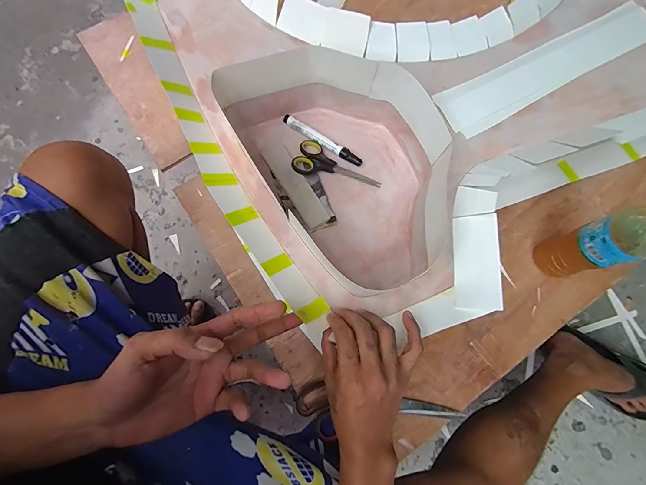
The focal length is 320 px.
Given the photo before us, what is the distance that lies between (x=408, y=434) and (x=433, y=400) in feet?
0.195

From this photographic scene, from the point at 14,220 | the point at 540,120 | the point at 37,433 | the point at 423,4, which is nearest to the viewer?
the point at 37,433

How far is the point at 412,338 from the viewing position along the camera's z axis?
1.065 ft

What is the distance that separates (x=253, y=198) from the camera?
0.403 metres

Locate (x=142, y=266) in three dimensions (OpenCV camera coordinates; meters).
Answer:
(-0.240, 0.031, 0.422)

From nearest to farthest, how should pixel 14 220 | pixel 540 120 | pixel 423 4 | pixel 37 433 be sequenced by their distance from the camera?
pixel 37 433 < pixel 14 220 < pixel 540 120 < pixel 423 4

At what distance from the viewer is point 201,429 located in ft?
1.194

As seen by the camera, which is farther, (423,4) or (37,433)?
(423,4)

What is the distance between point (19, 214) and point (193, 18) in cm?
35.2

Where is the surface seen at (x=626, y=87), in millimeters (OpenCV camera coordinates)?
(432, -221, 454)

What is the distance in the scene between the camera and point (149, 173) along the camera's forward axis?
81.7cm

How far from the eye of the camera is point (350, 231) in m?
0.476

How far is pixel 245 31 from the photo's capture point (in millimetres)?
470

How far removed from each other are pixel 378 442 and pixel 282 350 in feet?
0.690

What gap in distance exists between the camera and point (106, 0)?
97.5 cm

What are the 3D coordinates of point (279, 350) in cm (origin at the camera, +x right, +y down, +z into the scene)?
(-6.6, 16.4, 48.5)

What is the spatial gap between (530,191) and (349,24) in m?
0.405

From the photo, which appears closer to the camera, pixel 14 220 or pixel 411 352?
pixel 411 352

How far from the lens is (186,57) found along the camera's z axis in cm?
45.5

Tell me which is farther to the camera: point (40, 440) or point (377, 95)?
point (377, 95)

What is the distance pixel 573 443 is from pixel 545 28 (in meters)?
0.796

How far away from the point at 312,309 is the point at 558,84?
468 millimetres

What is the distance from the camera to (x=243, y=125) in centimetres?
50.4
